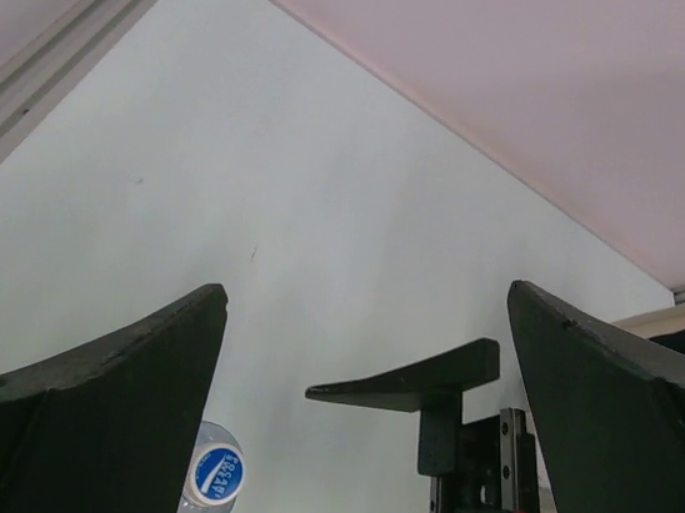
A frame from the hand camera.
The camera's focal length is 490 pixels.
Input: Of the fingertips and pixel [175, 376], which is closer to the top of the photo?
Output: the fingertips
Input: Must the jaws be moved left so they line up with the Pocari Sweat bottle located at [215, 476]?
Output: yes
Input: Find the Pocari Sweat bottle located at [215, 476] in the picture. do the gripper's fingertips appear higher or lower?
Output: higher
